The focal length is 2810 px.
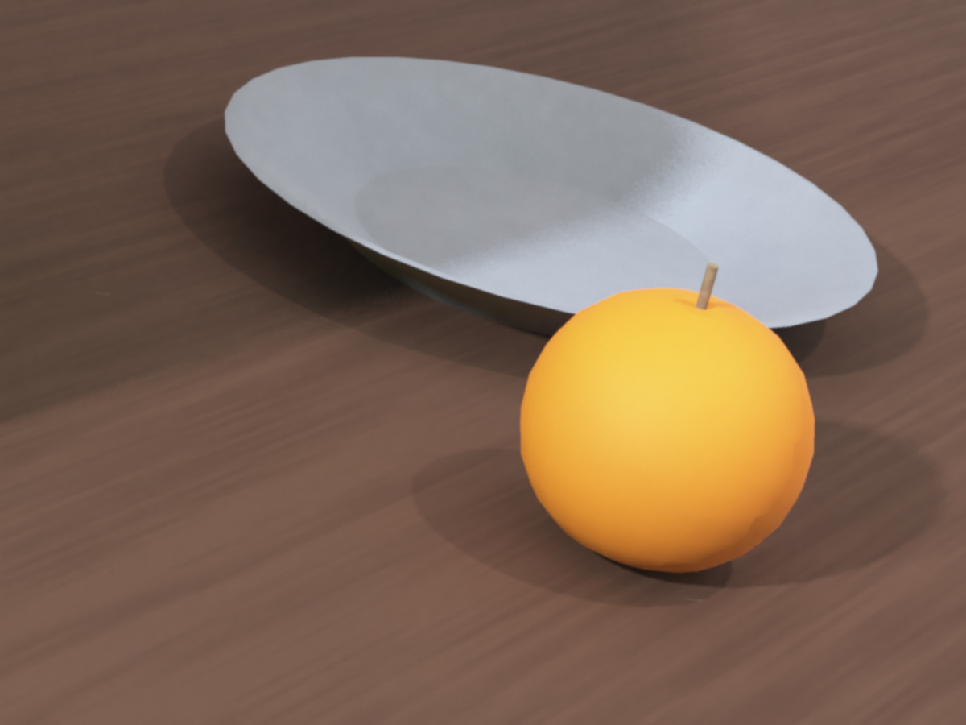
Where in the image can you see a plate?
(541, 192)

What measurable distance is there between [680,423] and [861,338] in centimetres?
20.6

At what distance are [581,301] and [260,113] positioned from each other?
10.8cm

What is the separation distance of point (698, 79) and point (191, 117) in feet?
0.728

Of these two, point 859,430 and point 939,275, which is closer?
point 859,430

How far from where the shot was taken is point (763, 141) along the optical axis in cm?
92.7

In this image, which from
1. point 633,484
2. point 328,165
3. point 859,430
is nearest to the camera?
point 633,484

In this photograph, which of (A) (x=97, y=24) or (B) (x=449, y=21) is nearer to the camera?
(A) (x=97, y=24)

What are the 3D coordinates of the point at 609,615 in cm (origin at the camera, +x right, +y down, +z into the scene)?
(2.7, 5.4, 60.2)

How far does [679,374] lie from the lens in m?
0.593

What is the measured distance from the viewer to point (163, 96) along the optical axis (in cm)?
83.4

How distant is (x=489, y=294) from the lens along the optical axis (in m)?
0.698

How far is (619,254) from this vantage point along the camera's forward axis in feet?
2.591

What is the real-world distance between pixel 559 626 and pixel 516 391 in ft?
0.381

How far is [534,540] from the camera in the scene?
2.054 feet

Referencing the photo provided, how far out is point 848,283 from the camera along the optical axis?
2.502 ft

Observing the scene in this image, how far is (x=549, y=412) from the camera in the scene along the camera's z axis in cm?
60.4

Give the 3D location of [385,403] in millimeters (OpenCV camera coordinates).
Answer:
(-23, 10, 674)
